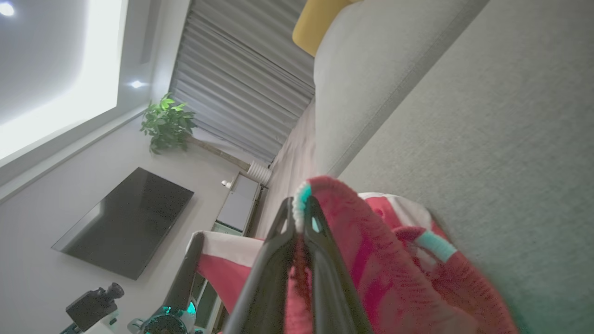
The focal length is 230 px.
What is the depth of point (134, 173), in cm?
265.0
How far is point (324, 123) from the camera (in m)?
0.693
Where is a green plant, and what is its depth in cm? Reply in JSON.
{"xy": [168, 123], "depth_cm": 308.0}
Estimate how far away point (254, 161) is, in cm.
356.1
